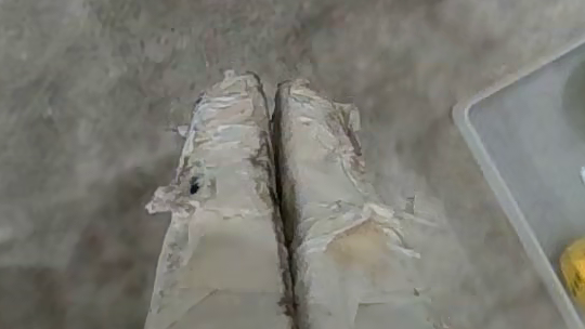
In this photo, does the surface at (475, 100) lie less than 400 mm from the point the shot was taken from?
No
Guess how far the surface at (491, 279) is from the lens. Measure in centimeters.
61.0 cm
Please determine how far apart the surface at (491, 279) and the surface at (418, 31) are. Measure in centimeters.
21.5 cm
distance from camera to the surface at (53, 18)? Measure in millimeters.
562 mm
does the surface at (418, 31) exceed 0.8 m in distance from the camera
No
